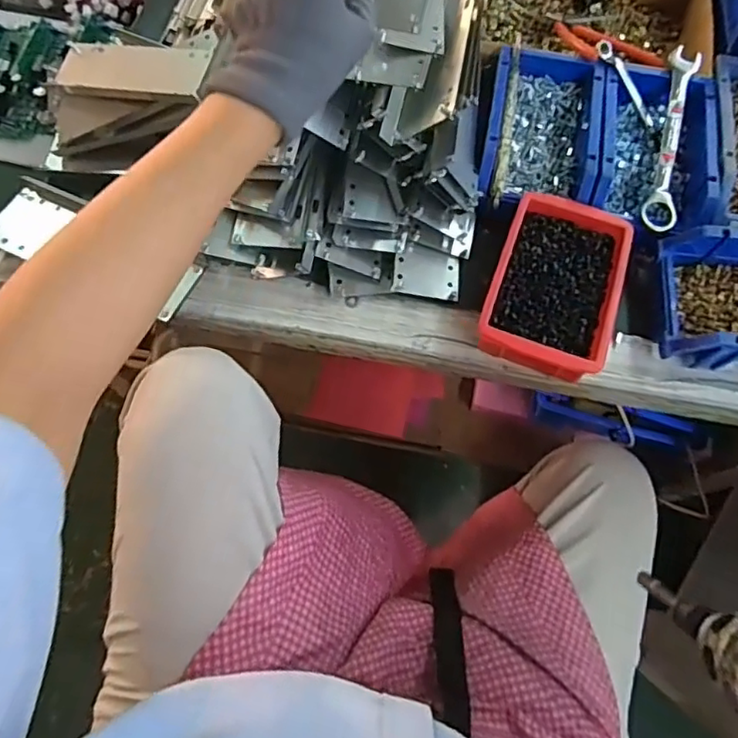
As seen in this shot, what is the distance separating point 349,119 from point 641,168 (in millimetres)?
279

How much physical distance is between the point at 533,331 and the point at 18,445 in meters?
0.36

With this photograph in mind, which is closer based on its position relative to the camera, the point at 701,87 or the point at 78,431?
the point at 78,431

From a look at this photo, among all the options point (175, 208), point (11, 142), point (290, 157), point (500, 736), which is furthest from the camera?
point (11, 142)

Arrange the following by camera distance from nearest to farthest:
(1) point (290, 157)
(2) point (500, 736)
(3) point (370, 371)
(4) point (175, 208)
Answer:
(4) point (175, 208) < (1) point (290, 157) < (2) point (500, 736) < (3) point (370, 371)

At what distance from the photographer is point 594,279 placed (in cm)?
49.2

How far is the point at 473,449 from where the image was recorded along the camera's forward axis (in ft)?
2.90

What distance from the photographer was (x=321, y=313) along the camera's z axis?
1.716 ft

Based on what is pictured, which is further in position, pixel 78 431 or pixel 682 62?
pixel 682 62

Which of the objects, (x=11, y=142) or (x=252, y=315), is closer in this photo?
(x=252, y=315)

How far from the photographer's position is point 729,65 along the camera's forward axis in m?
0.51

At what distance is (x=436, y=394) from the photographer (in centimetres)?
87.8

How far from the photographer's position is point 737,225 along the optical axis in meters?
0.50

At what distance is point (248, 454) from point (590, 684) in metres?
0.35

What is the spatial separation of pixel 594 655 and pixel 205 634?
1.108 ft

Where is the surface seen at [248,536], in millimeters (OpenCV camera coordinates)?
(-92, 119, 498)

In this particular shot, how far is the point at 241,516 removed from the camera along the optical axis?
49.5 centimetres

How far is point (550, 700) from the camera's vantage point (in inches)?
21.64

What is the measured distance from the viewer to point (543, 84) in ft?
1.80

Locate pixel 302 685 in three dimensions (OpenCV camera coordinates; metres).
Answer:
(-0.038, 0.180, 0.404)

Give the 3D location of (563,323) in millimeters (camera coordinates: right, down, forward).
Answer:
(158, -42, 483)

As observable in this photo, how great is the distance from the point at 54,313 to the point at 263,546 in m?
0.28

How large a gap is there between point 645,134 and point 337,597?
0.51 m
